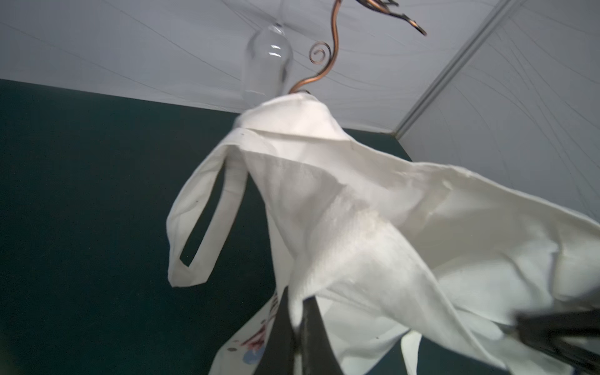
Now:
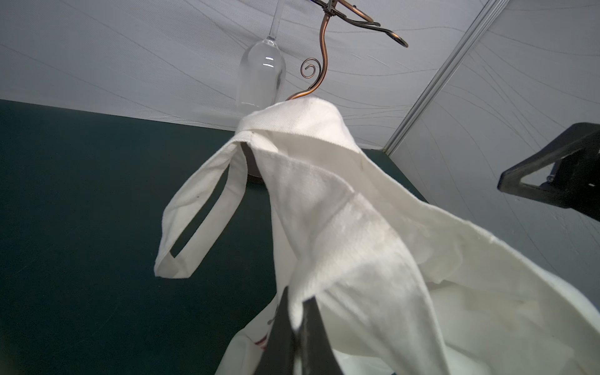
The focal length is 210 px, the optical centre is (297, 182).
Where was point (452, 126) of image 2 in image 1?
[468, 112]
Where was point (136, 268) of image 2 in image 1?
[149, 253]
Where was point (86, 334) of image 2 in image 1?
[109, 312]
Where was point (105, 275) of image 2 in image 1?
[122, 259]
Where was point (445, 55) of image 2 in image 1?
[468, 33]
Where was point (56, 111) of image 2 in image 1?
[63, 92]
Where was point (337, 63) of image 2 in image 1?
[350, 41]
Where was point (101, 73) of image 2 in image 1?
[104, 53]
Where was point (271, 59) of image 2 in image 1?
[277, 48]
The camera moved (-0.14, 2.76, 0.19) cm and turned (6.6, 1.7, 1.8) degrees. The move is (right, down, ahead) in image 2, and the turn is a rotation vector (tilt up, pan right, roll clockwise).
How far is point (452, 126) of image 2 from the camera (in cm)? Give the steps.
Same point in image 1: (468, 112)
Lens distortion: small
Without the rotation = (468, 112) rotated by (-6.6, -1.7, -1.8) degrees = (451, 134)
Shift in y = 134 − 126 = 8 px, too small to triangulate
Estimated depth ≈ 67.5 cm
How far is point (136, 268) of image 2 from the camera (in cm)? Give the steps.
Same point in image 1: (149, 253)
Lens distortion: small
Without the rotation = (149, 253) rotated by (-6.6, -1.7, -1.8) degrees = (135, 288)
Shift in y = 288 − 268 = 20 px
Pixels from centre = 288 − 182 = 106 px
Depth = (focal length × move down − pixels from centre × move ahead) ÷ shift = (210 × 2.76 − 106 × 0.19) ÷ 20 = (579.6 − 20.14) ÷ 20 = 559.46 ÷ 20 = 28.0 cm
